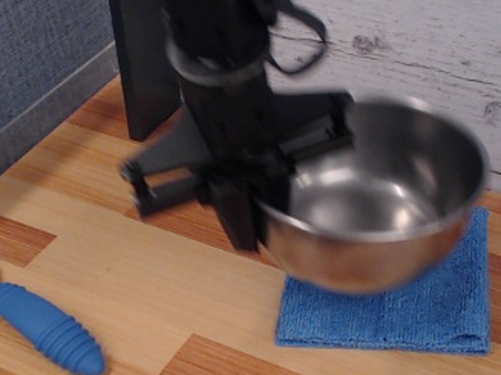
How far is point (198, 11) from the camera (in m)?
0.341
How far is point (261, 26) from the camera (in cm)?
35.1
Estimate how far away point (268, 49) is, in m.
0.359
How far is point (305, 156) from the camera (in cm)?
42.0
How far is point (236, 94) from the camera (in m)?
0.370
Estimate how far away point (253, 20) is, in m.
0.350
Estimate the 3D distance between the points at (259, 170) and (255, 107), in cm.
4.1
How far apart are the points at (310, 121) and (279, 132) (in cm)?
1.5
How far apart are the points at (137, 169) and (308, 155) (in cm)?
7.8
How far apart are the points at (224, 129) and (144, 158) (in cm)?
3.8
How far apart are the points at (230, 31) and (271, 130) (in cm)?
5.8
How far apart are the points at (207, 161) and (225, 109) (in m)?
0.027
